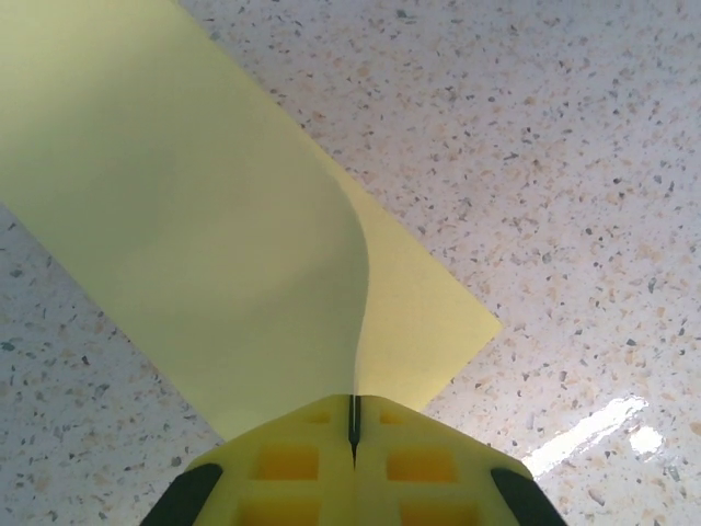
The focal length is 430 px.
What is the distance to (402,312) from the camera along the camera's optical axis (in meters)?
0.15

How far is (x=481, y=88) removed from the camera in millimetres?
156

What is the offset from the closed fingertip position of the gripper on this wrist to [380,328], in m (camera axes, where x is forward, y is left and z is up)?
(0.055, -0.009, 0.011)

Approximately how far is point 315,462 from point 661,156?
0.524ft

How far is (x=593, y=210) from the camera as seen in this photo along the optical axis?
0.15 metres

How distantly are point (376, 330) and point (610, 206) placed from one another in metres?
0.09

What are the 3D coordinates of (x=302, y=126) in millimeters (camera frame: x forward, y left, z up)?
(157, 18, 50)

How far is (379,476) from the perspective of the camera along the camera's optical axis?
0.06 metres

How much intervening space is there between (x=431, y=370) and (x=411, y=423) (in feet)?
0.24

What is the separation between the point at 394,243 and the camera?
151 millimetres

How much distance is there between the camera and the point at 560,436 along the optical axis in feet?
0.47

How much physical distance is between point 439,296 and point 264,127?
0.291 ft

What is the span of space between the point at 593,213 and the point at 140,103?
17.2cm

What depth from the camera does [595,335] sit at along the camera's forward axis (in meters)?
0.14

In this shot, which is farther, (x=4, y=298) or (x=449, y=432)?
(x=4, y=298)

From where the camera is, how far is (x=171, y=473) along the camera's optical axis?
0.15 meters

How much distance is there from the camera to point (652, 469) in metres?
0.14

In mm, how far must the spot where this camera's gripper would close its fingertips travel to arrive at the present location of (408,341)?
58

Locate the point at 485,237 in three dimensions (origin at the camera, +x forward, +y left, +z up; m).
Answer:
(0.150, -0.048, 0.009)

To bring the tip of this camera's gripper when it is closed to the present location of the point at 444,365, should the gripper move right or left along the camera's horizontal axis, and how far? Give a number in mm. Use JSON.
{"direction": "right", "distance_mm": 31}

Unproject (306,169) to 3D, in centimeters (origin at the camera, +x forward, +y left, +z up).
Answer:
(15.6, 1.6, 3.4)

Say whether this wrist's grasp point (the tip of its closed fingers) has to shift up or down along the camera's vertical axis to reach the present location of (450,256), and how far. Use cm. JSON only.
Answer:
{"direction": "up", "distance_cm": 3.6}

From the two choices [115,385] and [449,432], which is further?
[115,385]

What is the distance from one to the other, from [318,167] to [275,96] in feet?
0.10

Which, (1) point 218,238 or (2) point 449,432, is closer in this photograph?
(2) point 449,432
